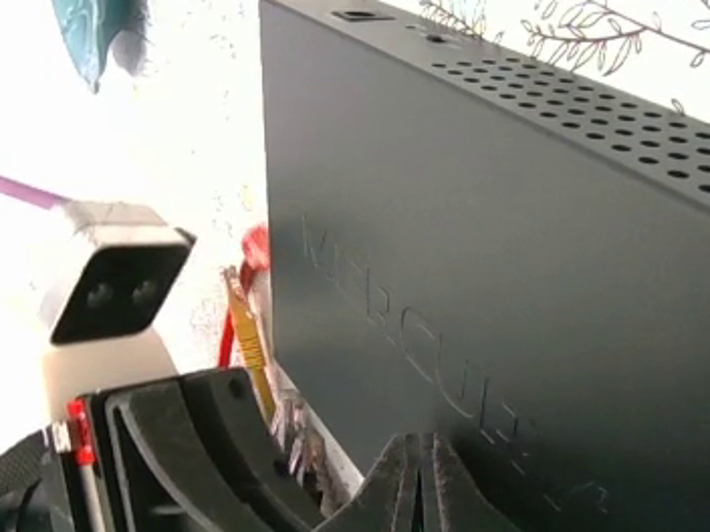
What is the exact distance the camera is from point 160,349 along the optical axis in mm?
288

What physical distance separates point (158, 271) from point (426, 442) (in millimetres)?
158

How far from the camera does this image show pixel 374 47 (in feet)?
0.478

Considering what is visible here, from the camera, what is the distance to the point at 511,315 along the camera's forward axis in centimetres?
12.0

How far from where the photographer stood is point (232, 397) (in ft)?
0.891

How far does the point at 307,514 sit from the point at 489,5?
16.6cm

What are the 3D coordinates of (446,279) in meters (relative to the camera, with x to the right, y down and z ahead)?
(0.016, 0.002, 0.136)

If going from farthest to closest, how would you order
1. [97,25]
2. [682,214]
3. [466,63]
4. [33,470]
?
1. [97,25]
2. [33,470]
3. [466,63]
4. [682,214]

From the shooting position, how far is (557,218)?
106mm

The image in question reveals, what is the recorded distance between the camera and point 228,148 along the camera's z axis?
0.324 meters

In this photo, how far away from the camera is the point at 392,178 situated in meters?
0.147

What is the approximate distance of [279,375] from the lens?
30.9 centimetres

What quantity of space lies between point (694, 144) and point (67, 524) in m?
0.213

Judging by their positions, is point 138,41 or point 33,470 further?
point 138,41

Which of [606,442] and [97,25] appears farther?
[97,25]

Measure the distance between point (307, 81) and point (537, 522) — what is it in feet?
0.334

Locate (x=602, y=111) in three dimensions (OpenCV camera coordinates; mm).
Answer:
(35, -22, 113)

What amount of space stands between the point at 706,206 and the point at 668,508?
3.8 centimetres

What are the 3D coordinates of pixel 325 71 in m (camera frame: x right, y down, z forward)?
(-0.005, -0.038, 0.163)

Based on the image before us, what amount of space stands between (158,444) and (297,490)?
1.98 inches

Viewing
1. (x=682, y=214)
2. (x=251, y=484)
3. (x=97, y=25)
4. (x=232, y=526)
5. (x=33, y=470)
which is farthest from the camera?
(x=97, y=25)

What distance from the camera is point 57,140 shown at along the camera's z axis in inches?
25.63

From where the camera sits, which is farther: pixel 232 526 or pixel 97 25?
pixel 97 25
